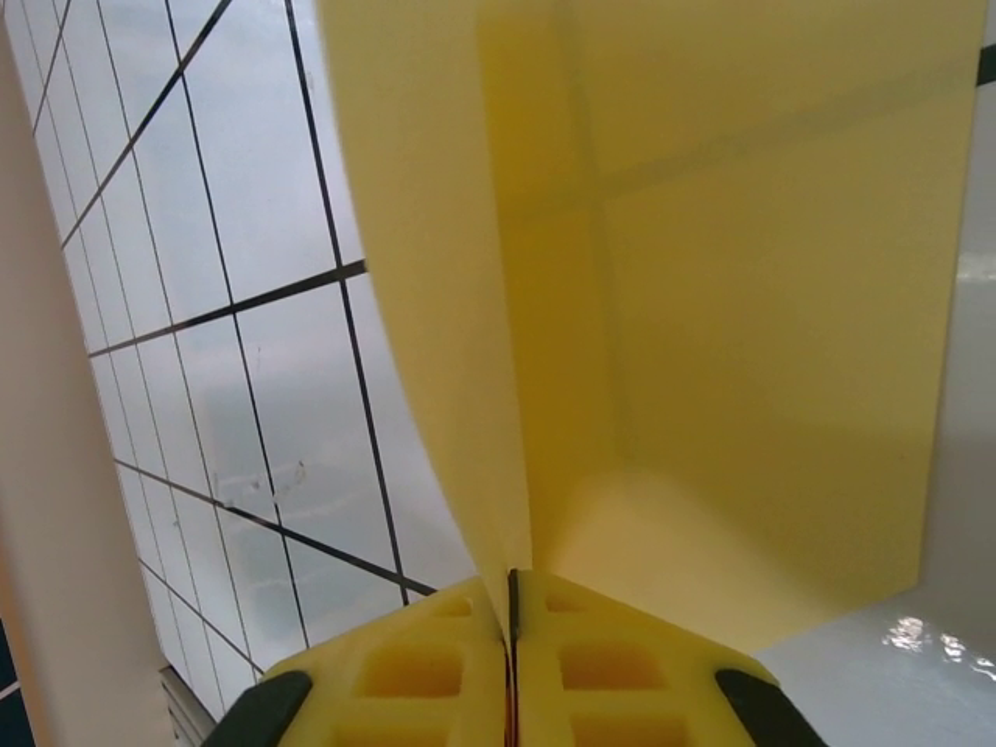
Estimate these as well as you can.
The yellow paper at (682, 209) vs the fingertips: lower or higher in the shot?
higher
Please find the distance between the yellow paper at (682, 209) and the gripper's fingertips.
6.9 centimeters
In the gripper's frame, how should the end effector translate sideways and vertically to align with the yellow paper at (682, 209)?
2.8 centimeters to the right / 5.3 centimeters up
